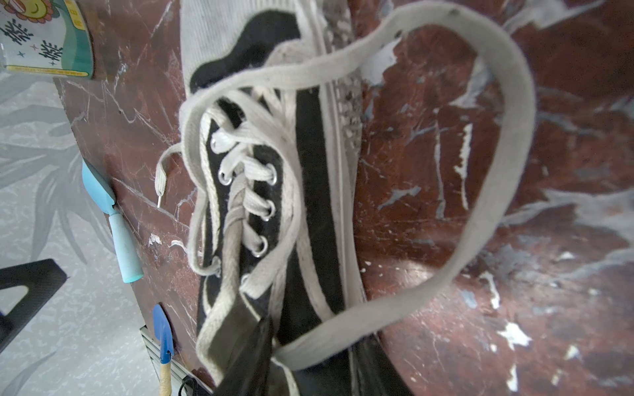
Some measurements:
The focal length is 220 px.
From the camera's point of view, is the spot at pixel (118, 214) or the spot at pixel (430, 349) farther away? the spot at pixel (118, 214)
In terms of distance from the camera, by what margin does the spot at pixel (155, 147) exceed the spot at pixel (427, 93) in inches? 5.7 inches
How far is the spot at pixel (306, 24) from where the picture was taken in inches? 3.0 inches
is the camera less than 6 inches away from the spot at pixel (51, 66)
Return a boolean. false
